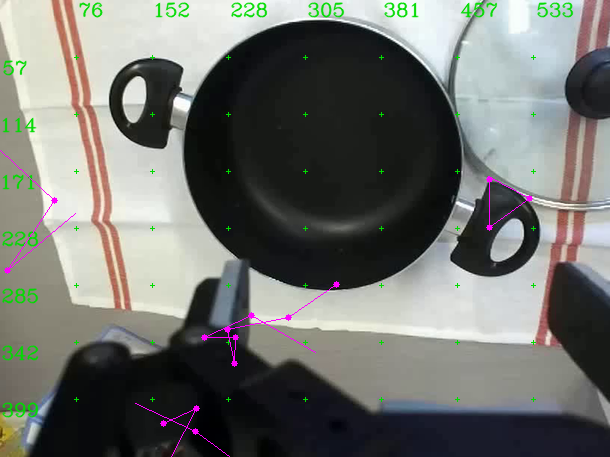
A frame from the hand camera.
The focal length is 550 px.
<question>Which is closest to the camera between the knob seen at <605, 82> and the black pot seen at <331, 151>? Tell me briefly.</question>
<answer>Should be the knob.</answer>
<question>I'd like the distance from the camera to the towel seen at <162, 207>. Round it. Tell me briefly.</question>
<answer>0.65 m.</answer>
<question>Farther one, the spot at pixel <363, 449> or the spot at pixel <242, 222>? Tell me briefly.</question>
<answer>The spot at pixel <242, 222>, I'd say.</answer>
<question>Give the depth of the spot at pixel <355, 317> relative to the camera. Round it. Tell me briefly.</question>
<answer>Close to 0.67 m.</answer>
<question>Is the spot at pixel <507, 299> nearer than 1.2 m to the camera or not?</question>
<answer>yes</answer>
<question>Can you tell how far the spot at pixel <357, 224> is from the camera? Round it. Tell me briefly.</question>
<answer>It's 0.61 m away.</answer>
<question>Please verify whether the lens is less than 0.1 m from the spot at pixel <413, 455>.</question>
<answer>yes</answer>
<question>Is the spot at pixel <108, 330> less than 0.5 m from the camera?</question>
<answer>no</answer>
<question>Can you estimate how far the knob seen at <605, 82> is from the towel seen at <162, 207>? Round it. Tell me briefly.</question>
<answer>The distance is about 0.47 m.</answer>
